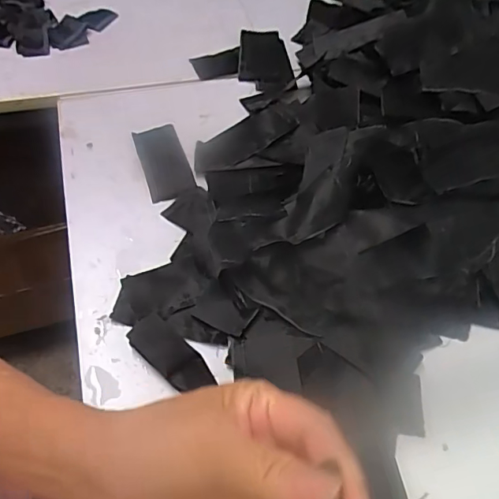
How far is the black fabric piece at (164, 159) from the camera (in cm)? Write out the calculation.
Edges: (154, 128), (176, 199)
True size ~ 8.8 cm
Apparent size = sqrt((176 - 154)**2 + (199 - 128)**2) = 74 px
Focal length ~ 490 px
Depth = focal length * true size / apparent size = 490 * 8.8 / 74 = 58.3 cm
